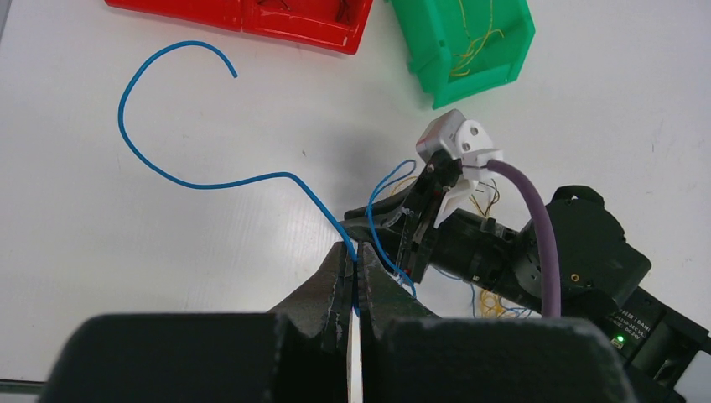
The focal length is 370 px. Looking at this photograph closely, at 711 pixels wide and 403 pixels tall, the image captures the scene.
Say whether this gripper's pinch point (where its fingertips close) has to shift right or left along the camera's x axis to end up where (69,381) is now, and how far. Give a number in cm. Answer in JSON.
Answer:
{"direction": "left", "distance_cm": 2.3}

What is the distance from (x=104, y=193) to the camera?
35.2 cm

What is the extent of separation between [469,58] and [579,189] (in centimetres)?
26.1

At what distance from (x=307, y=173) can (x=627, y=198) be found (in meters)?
0.47

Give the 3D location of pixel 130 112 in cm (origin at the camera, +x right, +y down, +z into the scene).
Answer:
(-22.9, -9.3, 35.8)

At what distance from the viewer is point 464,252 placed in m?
0.28

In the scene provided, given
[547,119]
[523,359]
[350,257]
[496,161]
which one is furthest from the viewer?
[547,119]

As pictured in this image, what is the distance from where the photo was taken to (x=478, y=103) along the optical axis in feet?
1.51

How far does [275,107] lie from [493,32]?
267 mm

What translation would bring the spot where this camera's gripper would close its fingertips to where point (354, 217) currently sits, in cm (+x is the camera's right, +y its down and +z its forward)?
(-0.5, -0.7, 20.4)

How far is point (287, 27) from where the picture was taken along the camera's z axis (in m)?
0.36

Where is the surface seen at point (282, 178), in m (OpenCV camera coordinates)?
(-0.085, -0.030, 0.396)

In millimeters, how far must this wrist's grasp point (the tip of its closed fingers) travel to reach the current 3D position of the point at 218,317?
117

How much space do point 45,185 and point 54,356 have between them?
16.1cm

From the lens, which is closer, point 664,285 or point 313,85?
point 313,85

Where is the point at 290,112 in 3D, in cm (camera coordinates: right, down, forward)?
(-7.7, -10.2, 39.9)

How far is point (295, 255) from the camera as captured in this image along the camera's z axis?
15.76 inches

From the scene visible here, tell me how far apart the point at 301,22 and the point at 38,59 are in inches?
9.78

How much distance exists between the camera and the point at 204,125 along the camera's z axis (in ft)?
1.23

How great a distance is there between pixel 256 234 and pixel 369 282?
1.028 feet

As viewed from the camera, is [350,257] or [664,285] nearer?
[350,257]

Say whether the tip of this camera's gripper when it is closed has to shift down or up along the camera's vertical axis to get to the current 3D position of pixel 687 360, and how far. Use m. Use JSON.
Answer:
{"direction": "down", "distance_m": 0.077}

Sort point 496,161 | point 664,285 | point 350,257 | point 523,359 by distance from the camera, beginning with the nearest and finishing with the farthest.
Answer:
point 523,359
point 350,257
point 496,161
point 664,285

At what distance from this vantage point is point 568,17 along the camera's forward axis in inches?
19.68

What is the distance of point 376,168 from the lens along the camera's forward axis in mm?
424

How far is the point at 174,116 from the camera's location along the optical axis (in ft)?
1.21

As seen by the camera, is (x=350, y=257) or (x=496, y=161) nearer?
(x=350, y=257)
